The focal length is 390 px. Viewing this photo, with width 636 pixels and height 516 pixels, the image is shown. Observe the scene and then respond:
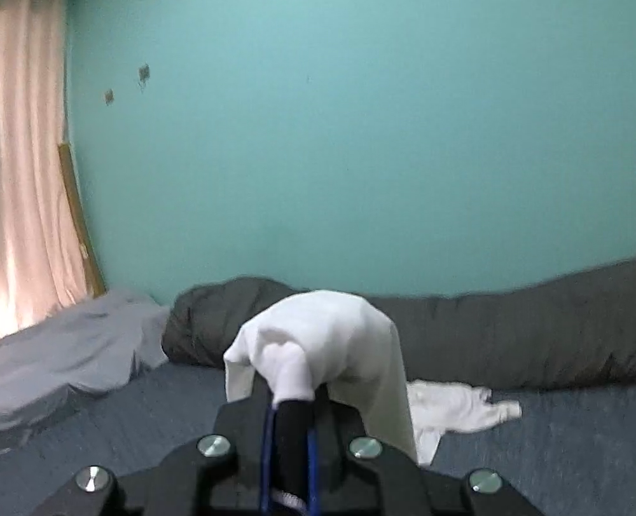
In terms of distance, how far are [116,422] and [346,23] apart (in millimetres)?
1450

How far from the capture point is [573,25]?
34.05 inches

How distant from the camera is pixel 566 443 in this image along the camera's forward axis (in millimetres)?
642

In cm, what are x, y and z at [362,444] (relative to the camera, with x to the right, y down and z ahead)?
(1.1, 4.2, 8.0)

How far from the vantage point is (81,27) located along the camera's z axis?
1.62m

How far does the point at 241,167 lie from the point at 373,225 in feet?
1.80

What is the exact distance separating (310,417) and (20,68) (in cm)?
219.2

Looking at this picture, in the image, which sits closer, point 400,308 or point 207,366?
point 400,308

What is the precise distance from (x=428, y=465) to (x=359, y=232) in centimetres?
80.5

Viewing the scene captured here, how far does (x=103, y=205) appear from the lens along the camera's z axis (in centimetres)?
178.3

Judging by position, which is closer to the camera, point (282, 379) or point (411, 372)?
point (282, 379)

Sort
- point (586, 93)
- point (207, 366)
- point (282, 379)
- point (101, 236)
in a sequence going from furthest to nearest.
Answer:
point (101, 236) → point (207, 366) → point (586, 93) → point (282, 379)

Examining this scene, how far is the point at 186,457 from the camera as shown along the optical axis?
71 millimetres

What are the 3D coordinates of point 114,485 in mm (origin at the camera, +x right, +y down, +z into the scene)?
(-39, 45, 60)

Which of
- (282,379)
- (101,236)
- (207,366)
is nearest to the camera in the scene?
(282,379)

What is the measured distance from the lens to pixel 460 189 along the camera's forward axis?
1153 mm

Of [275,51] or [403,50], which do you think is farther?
[275,51]

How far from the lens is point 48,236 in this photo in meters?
1.63

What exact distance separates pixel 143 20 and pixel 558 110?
1757mm

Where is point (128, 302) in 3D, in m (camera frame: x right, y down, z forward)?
(-0.838, 0.194, 1.574)

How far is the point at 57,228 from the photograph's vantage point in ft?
5.52

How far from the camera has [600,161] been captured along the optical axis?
946mm

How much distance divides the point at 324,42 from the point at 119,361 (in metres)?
1.32
